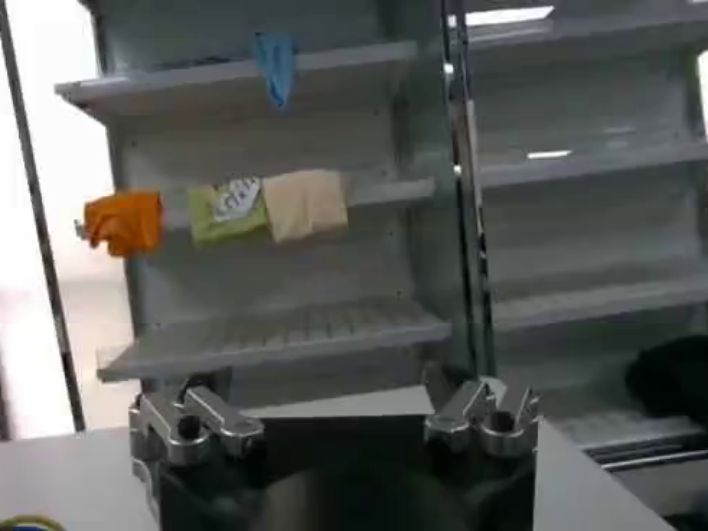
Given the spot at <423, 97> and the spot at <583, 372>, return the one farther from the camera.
The spot at <583, 372>
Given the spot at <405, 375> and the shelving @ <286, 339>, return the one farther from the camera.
The spot at <405, 375>
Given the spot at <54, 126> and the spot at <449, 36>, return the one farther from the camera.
The spot at <54, 126>
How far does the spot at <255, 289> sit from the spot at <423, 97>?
2.5 feet
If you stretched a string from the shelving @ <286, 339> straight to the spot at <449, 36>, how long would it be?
2.6 feet
